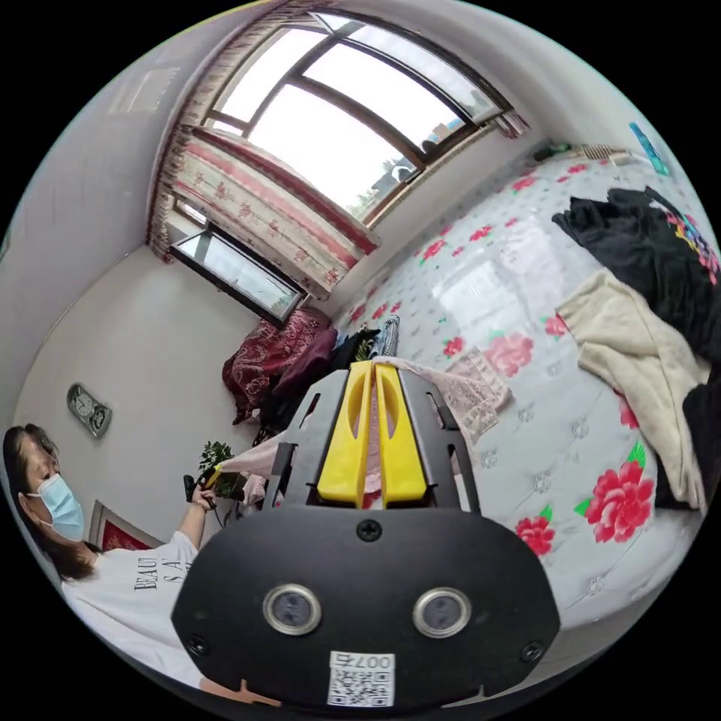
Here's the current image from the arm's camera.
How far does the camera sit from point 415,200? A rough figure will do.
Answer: Point 415,200 sits about 117 centimeters away.
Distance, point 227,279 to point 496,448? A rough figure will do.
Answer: It comes to 221 centimeters.
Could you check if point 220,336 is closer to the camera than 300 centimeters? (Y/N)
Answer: Y
